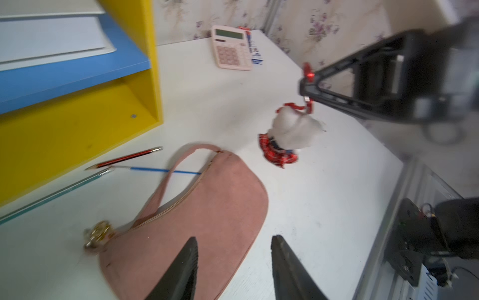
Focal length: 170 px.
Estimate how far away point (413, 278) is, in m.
0.335
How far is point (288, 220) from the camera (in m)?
0.336
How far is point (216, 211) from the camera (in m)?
0.283
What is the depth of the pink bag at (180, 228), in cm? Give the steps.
True span ≈ 16.9 cm
Edges: (148, 201), (233, 274)
Span in pixels = √((233 − 148)² + (274 − 201)²) = 112 px
Depth = focal length × true span / span in pixels = 170 × 16.9 / 112 = 25.7 cm
